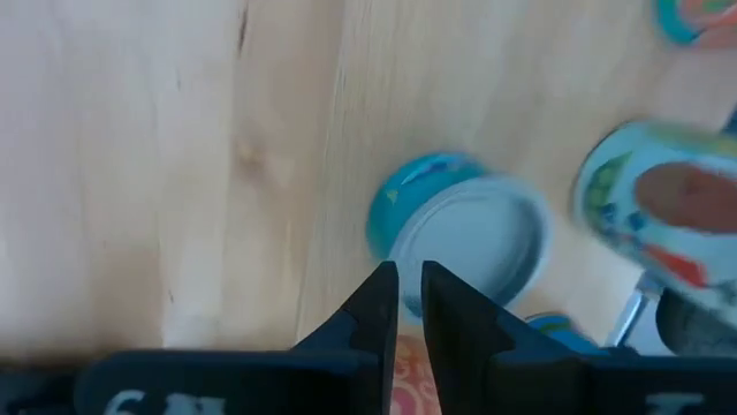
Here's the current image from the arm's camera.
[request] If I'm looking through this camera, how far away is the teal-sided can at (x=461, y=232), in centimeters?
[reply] 14.6
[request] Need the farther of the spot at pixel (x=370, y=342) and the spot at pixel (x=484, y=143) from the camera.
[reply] spot at pixel (x=484, y=143)
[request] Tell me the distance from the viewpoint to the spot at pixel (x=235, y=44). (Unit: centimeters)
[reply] 24.1
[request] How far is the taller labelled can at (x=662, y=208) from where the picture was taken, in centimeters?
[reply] 13.5
